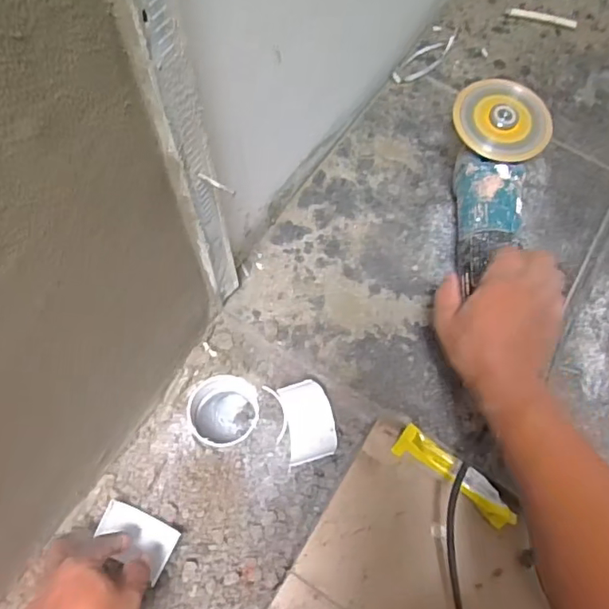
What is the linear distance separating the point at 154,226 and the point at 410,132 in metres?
0.38

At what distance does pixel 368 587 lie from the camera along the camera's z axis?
47.5cm

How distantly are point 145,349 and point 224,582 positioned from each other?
0.23 m

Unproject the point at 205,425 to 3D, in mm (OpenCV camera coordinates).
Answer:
(-118, 143, 641)

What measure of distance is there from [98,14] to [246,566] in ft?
1.52

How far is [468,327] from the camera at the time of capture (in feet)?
1.40

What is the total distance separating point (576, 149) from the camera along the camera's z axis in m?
0.64

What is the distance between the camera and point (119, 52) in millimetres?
254

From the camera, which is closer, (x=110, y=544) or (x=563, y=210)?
(x=110, y=544)

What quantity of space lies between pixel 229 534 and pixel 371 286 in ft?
0.93

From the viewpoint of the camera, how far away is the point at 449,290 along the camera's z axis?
0.48 m

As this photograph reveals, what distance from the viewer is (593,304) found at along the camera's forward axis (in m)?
0.56

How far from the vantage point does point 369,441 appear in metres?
0.52

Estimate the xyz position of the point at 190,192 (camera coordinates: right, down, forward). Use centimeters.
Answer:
(-7.5, -7.4, 35.5)

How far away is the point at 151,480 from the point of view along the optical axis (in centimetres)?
55.7

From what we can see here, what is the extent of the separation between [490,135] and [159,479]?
493 millimetres

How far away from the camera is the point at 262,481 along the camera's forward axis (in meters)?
0.56

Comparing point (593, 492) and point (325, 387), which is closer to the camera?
point (593, 492)

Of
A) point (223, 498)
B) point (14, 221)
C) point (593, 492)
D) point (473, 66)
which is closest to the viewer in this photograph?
point (14, 221)

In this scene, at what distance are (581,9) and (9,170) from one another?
2.547ft

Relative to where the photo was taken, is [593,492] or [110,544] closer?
[593,492]

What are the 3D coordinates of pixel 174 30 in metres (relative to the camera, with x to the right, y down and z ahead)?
(-0.062, -0.130, 0.257)

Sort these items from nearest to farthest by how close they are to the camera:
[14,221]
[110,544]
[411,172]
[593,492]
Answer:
[14,221] → [593,492] → [110,544] → [411,172]
